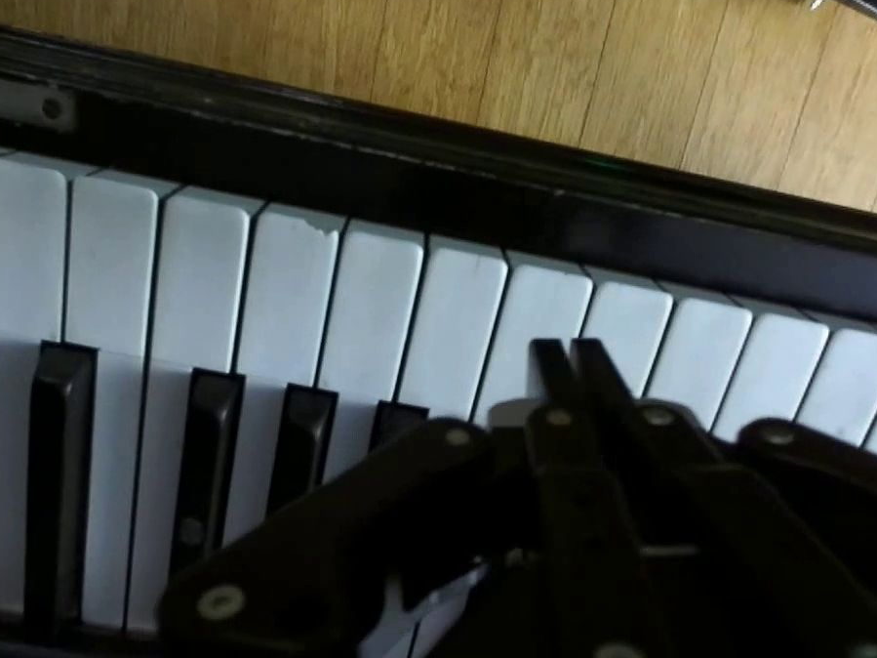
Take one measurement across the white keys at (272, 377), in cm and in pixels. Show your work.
Physical size ≈ 2.1 cm
Edges: (237, 371), (311, 384)
Apparent size = √((311 − 237)² + (384 − 371)²) = 75 px
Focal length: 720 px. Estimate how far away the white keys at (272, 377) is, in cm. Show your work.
Depth = focal length × physical size / apparent size = 720 × 2.1 / 75 = 20.2 cm
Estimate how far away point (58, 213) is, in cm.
18.7
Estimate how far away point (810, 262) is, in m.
0.215
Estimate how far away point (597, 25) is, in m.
0.869
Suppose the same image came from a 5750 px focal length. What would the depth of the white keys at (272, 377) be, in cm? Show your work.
Depth = focal length × physical size / apparent size = 5750 × 2.1 / 75 = 161.0 cm
